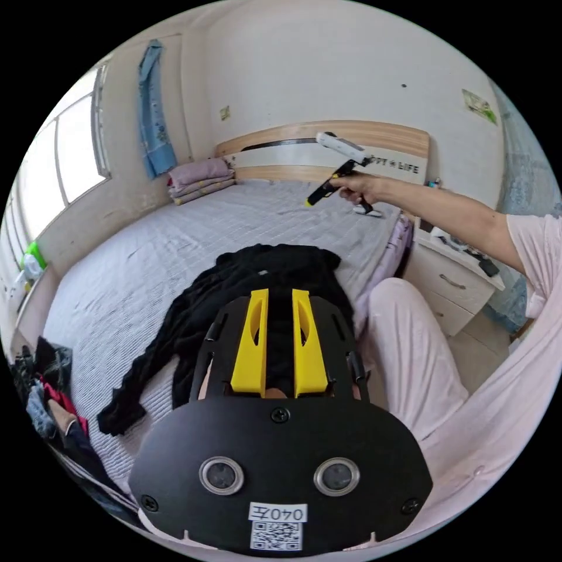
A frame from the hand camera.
In camera coordinates, the surface at column 177, row 317 has a depth of 0.37 m.
The surface at column 391, row 226 is at a depth of 0.69 m.
The surface at column 192, row 209 and the surface at column 155, row 289 sit about 0.96 m from each other.
